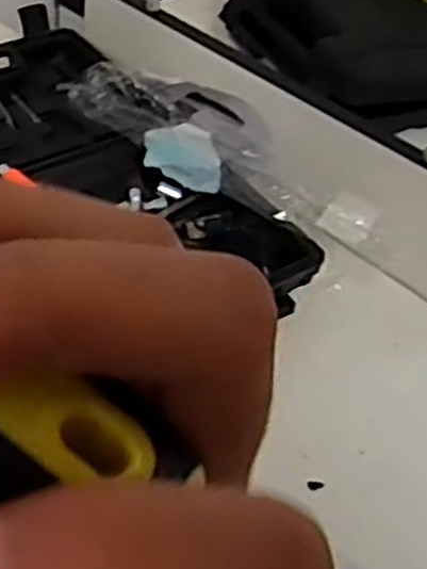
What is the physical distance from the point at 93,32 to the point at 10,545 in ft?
2.202

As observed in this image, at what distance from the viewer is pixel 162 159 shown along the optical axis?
1.994 feet

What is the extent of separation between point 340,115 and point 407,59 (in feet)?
0.476

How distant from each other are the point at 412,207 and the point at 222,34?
1.046 feet

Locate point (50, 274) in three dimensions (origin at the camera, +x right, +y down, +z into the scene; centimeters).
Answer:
(-1.9, -0.1, 9.6)

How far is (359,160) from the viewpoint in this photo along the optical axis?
0.581m

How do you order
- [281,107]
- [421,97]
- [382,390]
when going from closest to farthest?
[382,390]
[281,107]
[421,97]

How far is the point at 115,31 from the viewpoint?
27.13 inches

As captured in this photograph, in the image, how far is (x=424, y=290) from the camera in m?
0.599

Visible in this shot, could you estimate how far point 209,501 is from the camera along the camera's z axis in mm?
98

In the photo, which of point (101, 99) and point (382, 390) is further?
point (101, 99)

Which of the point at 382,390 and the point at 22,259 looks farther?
the point at 382,390

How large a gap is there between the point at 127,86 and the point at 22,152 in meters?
0.093

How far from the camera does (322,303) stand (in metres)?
0.581

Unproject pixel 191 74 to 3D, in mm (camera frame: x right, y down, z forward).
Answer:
(-17, -164, 652)

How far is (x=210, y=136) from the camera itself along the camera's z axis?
23.55 inches

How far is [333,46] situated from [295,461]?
0.345 metres

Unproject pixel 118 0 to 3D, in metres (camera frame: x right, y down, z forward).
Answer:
(-0.077, -0.232, 0.671)

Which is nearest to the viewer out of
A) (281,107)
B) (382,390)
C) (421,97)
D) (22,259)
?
(22,259)

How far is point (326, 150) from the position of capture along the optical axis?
59.7 cm

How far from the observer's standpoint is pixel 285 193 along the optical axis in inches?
22.61

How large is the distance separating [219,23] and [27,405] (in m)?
0.742
